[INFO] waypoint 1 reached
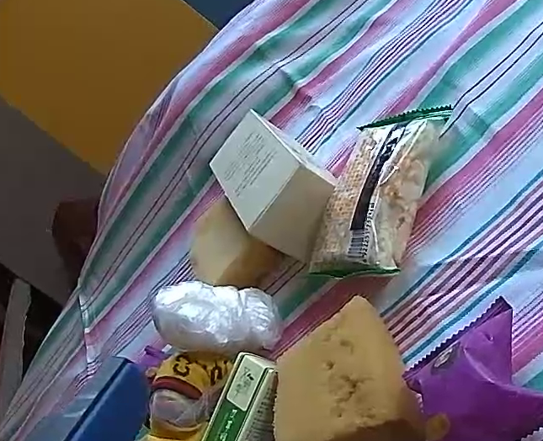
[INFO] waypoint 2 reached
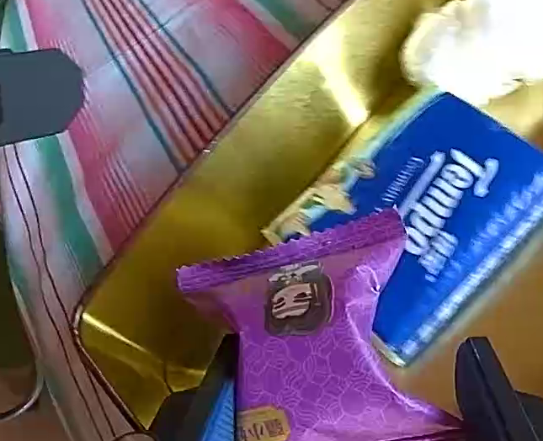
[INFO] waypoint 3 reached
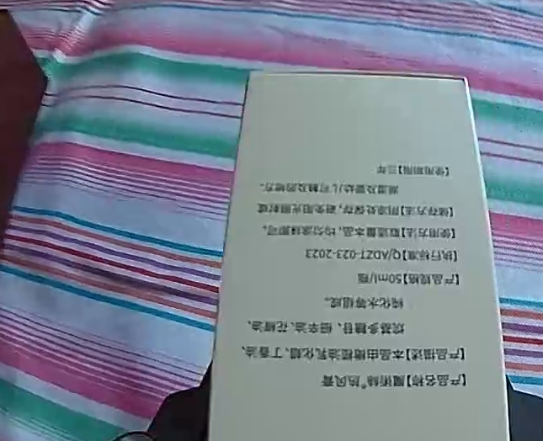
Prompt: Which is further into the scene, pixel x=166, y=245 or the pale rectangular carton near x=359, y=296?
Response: pixel x=166, y=245

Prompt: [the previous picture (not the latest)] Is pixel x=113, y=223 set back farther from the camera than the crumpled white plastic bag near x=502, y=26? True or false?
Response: True

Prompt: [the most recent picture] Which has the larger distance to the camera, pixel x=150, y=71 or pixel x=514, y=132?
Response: pixel x=150, y=71

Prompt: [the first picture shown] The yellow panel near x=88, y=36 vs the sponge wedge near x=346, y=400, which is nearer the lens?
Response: sponge wedge

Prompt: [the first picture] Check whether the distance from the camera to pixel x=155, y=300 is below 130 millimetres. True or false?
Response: False

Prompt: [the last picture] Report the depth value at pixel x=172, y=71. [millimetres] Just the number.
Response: 266

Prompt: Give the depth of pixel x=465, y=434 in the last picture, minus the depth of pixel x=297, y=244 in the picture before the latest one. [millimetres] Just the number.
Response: -46

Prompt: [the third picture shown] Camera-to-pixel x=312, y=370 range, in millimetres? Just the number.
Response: 84

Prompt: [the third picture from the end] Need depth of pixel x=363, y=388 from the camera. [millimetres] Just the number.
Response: 199

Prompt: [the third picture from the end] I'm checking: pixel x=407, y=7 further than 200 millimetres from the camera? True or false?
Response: True

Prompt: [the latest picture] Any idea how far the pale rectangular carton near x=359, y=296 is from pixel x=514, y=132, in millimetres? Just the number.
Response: 172

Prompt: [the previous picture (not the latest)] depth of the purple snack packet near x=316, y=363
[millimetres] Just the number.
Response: 102

